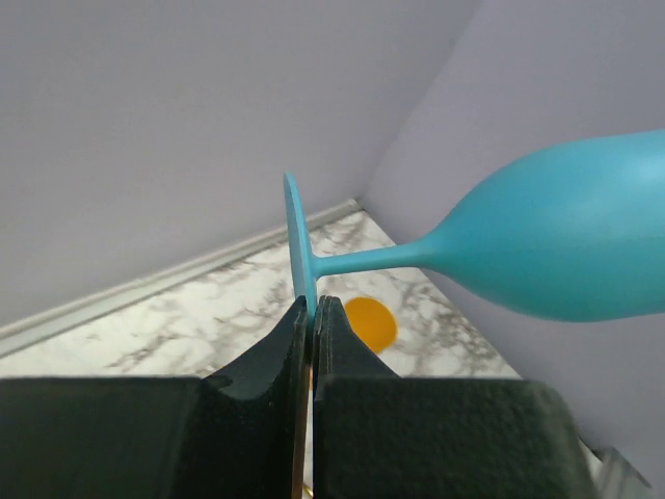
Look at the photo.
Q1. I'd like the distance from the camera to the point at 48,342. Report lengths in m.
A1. ~0.527 m

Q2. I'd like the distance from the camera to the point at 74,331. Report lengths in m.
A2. ~0.548 m

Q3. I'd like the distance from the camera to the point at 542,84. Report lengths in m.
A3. ~0.683 m

